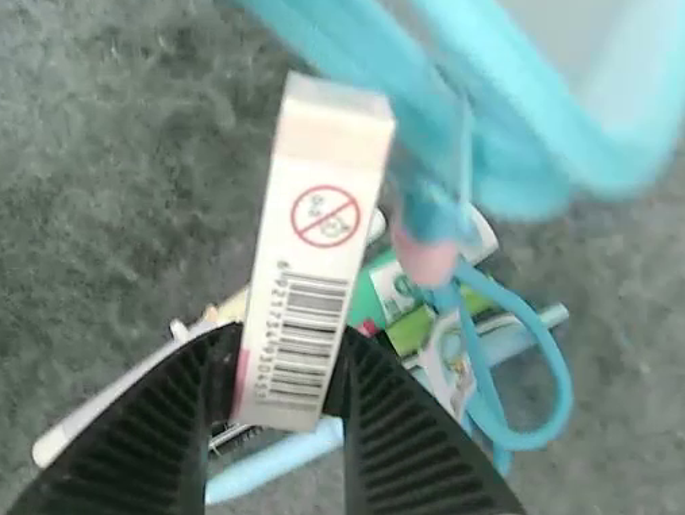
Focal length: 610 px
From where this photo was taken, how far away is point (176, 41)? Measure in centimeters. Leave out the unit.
18.9
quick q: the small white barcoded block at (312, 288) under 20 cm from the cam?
Yep.
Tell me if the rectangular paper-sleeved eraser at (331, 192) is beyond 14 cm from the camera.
Nope.
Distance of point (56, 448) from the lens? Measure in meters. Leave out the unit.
0.198
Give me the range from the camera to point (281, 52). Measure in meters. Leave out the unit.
0.192
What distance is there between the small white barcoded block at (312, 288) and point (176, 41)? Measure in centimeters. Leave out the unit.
11.9
